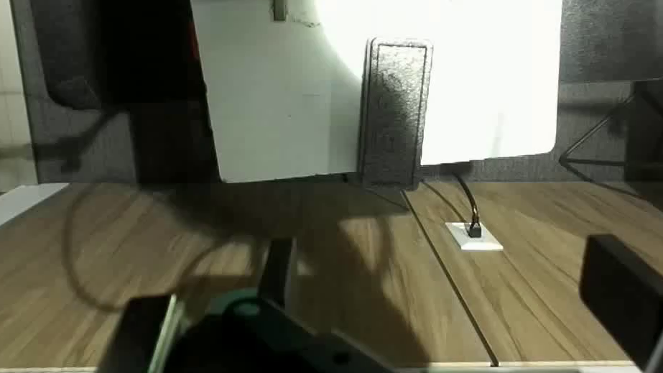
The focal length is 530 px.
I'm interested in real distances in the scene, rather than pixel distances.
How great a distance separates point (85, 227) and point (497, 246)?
88.5cm

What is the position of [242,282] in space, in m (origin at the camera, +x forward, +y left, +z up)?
(0.906, 0.153, -0.165)

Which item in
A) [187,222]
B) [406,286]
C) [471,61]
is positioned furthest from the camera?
[187,222]

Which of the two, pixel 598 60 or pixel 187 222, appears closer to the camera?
pixel 598 60

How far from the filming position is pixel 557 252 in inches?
40.06

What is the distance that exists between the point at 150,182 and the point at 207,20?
1.179 metres

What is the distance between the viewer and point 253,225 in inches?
46.77

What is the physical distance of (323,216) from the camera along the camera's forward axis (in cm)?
124.0

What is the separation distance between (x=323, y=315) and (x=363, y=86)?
1.466 ft

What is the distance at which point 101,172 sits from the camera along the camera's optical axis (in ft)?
5.008

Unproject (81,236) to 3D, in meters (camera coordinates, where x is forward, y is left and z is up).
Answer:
(1.125, 0.526, -0.105)

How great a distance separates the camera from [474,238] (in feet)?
3.573

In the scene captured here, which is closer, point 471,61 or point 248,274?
point 471,61

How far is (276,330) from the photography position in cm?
10.5

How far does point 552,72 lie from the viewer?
44.1 cm

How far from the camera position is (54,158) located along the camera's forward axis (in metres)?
1.516

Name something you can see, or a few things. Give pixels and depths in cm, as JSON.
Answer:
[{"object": "dark grey oblong block", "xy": [396, 115], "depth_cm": 44.9}, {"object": "small white table", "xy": [284, 115], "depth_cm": 45.9}, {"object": "white outlet", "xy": [480, 246], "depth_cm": 105.3}]

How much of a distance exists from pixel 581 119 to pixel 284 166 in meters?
1.270
